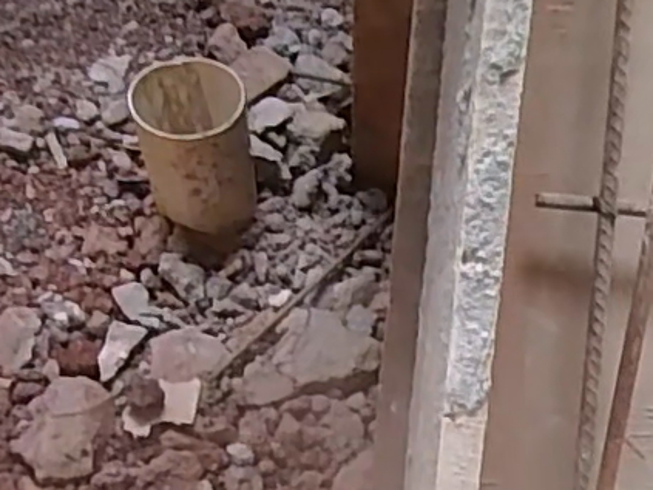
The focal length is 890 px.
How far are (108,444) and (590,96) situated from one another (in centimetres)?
41.9

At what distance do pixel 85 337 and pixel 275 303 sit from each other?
0.512ft

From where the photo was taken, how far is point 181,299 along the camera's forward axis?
72.4 cm

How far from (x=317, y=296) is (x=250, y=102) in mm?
192

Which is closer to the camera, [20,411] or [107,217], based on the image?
[20,411]

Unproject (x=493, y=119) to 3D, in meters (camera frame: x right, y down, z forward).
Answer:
(0.058, -0.044, 0.316)

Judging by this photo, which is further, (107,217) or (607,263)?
(107,217)

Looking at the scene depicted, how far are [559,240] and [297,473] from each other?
0.304 m

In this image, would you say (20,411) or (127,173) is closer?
(20,411)

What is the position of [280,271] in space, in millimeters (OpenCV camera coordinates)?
(-40, 22, 750)

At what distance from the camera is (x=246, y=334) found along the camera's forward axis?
72.2 cm

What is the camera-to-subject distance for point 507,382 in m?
0.492

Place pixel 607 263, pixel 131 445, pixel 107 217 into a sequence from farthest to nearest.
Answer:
pixel 107 217, pixel 131 445, pixel 607 263

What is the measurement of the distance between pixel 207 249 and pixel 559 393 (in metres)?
0.341

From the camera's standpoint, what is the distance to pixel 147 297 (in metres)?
0.720

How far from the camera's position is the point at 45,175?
0.778m

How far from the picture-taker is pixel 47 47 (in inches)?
33.25

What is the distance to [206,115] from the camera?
2.465 ft

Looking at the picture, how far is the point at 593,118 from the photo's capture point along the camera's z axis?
47.9 centimetres

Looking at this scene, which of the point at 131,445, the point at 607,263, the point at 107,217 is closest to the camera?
the point at 607,263

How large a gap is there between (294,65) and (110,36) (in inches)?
7.11

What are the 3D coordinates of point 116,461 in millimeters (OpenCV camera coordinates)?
(-157, 161, 652)

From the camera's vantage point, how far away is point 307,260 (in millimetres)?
758
